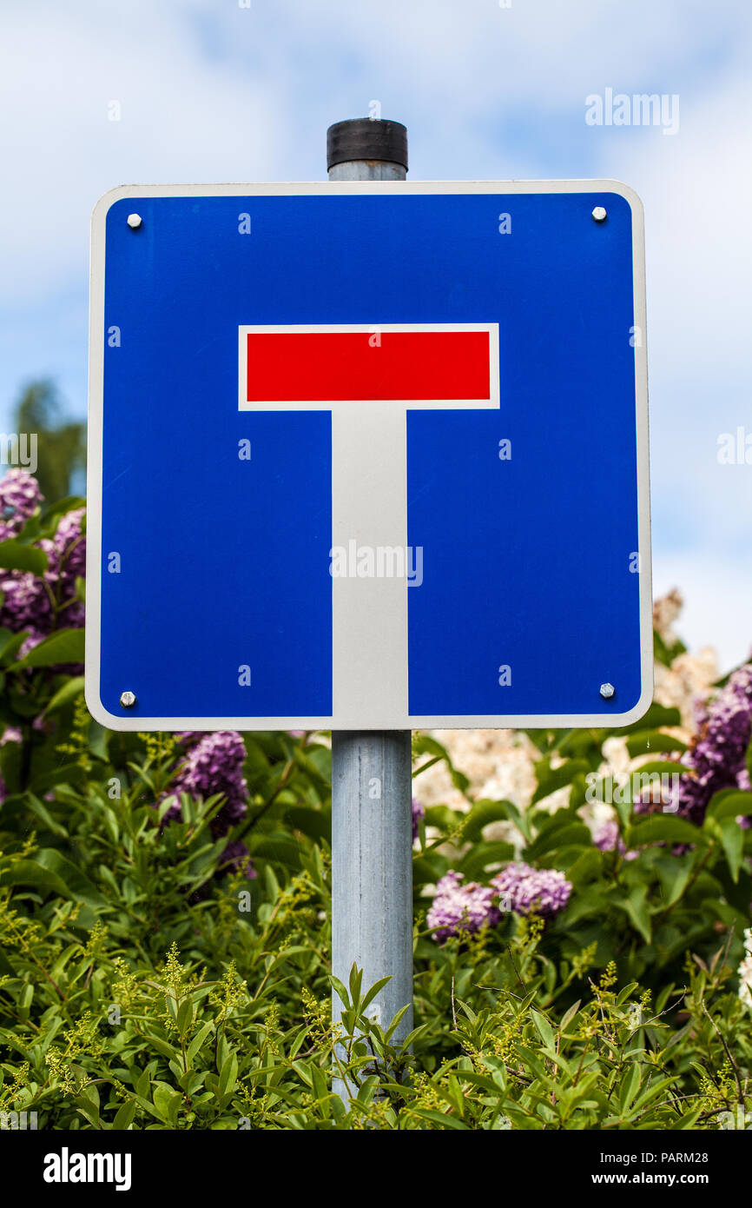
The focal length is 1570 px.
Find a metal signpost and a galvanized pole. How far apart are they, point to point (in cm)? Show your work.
Metal signpost: pixel (368, 474), depth ≈ 119.1 cm
Galvanized pole: pixel (371, 755), depth ≈ 120.0 cm
Gap across the image ≈ 21.4 cm
Depth gap = 120.0 − 119.1 = 0.9 cm
Total distance = √(gap across the image² + depth gap²) = √(21.4² + 0.9²) = 21.4 cm
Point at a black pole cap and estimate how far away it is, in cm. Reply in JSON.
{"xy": [366, 142], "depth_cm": 124.0}
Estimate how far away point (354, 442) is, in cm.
119.4
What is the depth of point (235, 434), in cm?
120.4
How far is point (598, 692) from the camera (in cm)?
119.8
